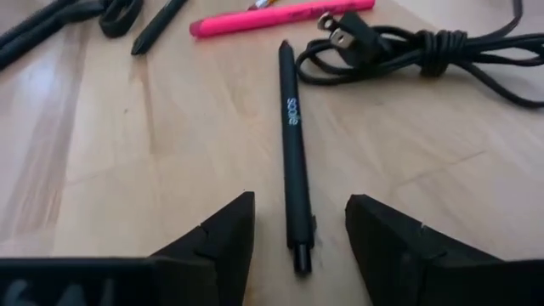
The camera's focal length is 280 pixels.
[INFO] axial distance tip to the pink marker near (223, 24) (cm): 12
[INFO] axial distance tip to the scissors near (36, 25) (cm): 17
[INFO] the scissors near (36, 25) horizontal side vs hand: left
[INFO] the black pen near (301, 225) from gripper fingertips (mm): 11
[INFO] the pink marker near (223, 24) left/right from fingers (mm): 47 to the left
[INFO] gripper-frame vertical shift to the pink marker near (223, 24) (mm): 74 up
